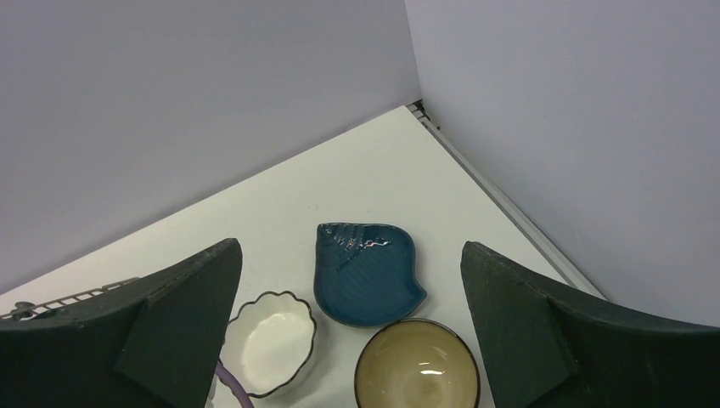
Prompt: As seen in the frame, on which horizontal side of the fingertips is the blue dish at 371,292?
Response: right

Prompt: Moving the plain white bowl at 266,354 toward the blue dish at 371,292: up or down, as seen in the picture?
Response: up

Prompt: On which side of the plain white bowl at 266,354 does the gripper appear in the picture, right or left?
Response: right

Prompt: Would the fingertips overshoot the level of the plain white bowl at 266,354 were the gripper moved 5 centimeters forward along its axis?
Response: nope

